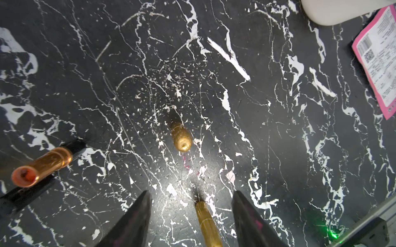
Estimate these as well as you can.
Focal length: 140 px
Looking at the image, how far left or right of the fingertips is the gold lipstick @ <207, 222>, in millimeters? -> Around 18 millimeters right.
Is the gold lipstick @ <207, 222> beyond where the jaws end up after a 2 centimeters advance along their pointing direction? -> yes
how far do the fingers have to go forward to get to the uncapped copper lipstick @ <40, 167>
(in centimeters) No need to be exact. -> About 2 centimeters.
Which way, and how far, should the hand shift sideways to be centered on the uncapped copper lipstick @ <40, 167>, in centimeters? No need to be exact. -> 12 centimeters left, approximately.
